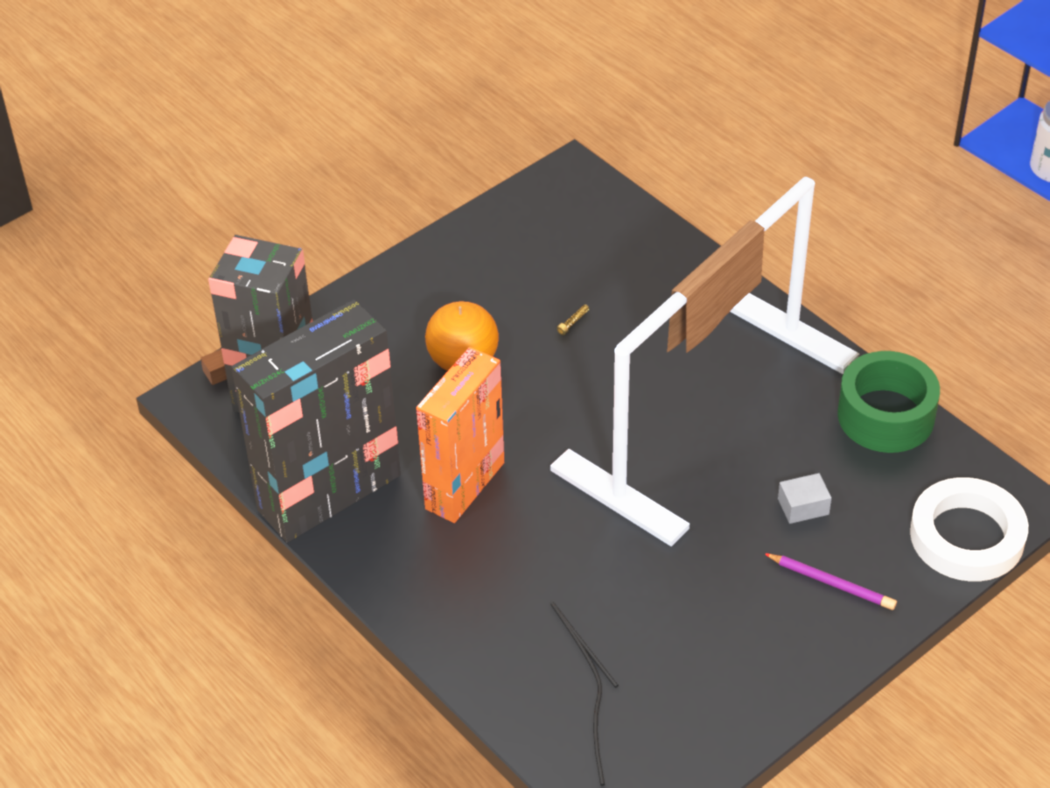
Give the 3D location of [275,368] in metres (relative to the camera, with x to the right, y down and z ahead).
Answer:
(-0.240, -0.025, 1.972)

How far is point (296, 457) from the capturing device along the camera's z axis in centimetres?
203.3

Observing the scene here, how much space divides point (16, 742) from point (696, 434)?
3.550ft

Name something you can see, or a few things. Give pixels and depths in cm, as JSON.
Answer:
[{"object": "pen", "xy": [834, 581], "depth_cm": 205.1}]

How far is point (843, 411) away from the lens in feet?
7.165

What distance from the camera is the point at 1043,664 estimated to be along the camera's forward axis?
2764 mm

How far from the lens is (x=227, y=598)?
9.398 ft

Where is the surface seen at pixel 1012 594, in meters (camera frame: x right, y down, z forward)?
(0.677, 0.277, 2.844)

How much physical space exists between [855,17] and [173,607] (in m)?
1.700

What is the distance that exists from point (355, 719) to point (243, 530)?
0.370m

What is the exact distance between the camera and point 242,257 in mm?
2103

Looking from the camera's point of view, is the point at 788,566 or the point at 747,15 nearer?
the point at 788,566

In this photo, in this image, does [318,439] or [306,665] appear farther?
[306,665]

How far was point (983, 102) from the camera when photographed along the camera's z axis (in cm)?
355.5

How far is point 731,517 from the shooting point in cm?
212.1

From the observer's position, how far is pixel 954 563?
204.6cm

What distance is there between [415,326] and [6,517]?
3.089 ft

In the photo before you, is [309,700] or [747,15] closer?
[309,700]
